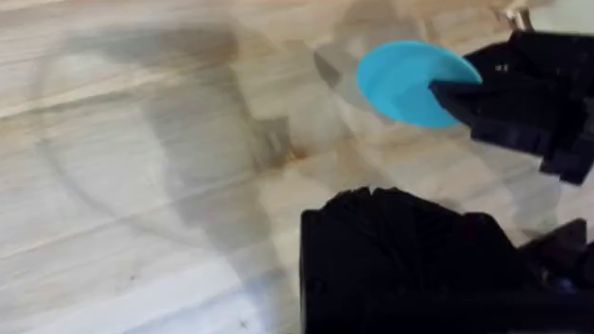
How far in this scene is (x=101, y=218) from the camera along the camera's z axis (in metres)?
0.383

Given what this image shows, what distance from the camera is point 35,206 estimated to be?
1.179ft

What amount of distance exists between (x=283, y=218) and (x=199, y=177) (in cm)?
12.5

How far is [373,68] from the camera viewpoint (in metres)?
0.324

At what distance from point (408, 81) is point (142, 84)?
10.80 inches

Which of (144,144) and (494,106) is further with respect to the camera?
(144,144)

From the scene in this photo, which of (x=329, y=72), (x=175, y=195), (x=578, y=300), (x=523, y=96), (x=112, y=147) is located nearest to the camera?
(x=578, y=300)

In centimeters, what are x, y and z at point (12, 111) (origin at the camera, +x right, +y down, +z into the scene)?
(-28.2, -5.5, 33.7)

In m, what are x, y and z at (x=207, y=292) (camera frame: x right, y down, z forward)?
(-0.116, 0.163, 0.443)

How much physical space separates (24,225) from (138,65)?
0.209m

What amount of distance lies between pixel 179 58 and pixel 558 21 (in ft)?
1.714

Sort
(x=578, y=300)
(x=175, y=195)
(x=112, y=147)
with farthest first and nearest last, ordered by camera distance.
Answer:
(x=175, y=195), (x=112, y=147), (x=578, y=300)

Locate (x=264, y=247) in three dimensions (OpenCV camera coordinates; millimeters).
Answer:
(-43, 109, 458)

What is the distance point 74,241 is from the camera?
14.90 inches

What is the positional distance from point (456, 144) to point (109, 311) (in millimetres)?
528

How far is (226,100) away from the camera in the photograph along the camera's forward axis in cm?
40.3

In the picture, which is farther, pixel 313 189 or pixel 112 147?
pixel 313 189

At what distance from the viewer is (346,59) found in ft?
1.455

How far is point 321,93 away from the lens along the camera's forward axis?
441 mm

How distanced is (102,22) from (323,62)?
0.247 m

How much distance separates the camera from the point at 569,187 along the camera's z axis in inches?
25.18

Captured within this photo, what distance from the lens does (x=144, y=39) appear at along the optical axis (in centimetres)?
36.2

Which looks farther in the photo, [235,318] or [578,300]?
[235,318]
